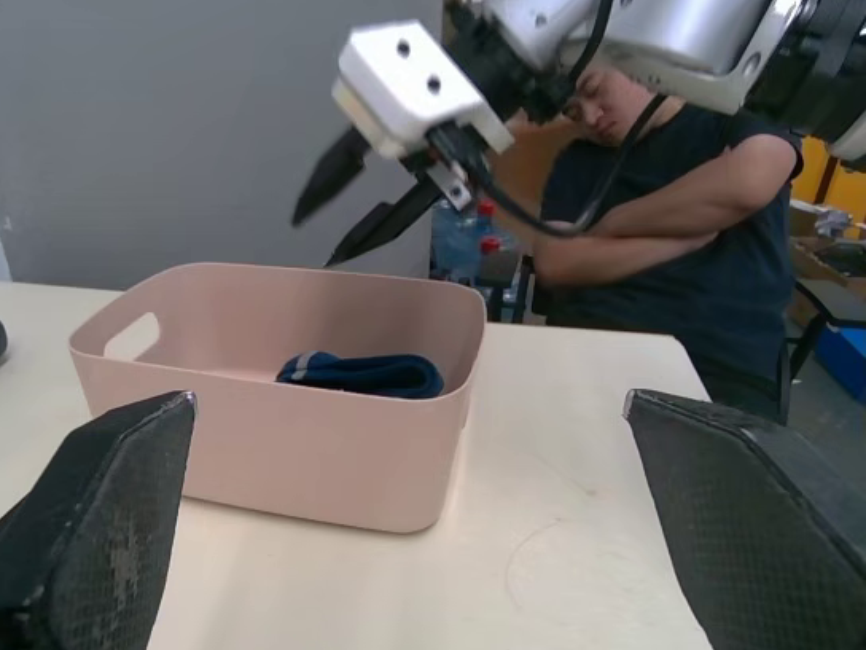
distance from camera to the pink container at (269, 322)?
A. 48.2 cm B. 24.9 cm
A
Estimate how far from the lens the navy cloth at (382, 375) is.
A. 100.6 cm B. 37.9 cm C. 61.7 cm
B
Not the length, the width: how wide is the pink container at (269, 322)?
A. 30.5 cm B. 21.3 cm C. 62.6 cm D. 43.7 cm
B
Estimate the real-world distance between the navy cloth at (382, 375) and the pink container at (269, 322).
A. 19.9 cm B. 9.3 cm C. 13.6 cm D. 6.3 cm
C
